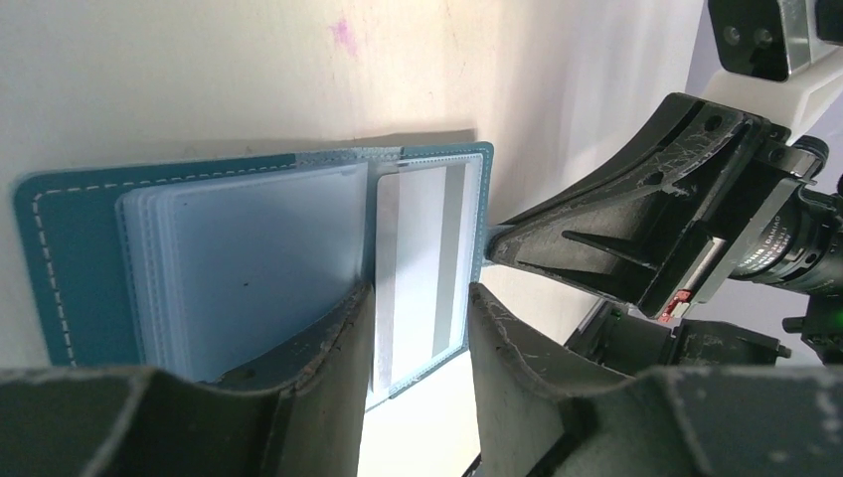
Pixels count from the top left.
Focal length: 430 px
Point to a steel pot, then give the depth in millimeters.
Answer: I can't see the steel pot here.
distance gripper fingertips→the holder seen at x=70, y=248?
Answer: From the end effector fingertips to the holder seen at x=70, y=248 it is 96 millimetres.
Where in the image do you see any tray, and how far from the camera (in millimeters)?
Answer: No tray in view, so I can't say.
